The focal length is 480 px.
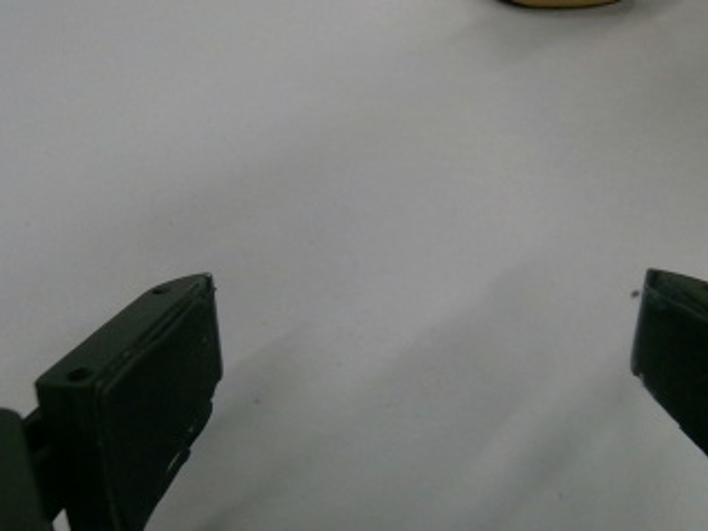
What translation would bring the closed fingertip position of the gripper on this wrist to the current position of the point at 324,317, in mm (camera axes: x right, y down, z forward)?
(-23, 6, 15)

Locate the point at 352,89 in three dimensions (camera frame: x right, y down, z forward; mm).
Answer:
(0, -63, 173)

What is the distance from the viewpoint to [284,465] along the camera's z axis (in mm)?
109

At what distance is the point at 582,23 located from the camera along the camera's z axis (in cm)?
20.0

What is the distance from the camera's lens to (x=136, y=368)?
65 millimetres

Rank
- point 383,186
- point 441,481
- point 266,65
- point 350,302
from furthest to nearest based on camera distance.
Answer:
point 266,65 > point 383,186 > point 350,302 > point 441,481

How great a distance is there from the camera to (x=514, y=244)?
14.2cm

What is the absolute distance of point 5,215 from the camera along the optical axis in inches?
5.55

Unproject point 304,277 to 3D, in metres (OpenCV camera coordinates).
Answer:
(-0.014, 0.003, 0.134)

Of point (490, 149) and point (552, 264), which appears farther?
point (490, 149)

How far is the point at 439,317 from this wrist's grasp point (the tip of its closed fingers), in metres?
0.019

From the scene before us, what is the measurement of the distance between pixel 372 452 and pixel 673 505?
0.070m

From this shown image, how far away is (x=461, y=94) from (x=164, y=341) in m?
0.143

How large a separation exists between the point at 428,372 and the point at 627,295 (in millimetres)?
64

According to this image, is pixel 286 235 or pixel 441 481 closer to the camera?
pixel 441 481

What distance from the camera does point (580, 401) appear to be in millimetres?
118

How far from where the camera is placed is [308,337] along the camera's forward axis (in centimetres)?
12.5

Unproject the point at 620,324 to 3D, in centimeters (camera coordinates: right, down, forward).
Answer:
(7.4, 1.6, 12.9)

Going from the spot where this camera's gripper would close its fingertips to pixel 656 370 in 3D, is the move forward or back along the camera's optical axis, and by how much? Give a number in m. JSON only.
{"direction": "back", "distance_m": 0.031}

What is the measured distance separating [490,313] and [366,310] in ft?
0.112

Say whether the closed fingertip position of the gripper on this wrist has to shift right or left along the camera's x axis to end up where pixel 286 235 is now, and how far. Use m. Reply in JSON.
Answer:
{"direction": "left", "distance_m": 0.034}

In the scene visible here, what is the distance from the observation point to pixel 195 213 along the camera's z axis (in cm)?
14.4

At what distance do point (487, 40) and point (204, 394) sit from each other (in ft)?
0.573

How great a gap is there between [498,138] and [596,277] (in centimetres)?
5.8

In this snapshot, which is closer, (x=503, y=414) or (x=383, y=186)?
(x=503, y=414)

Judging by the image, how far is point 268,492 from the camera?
107 mm

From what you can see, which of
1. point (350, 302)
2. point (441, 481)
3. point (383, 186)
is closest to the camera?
point (441, 481)
